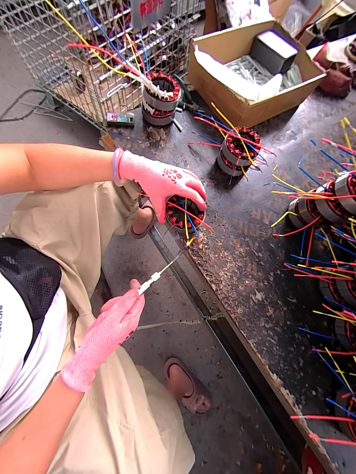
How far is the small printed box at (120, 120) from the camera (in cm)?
46.6
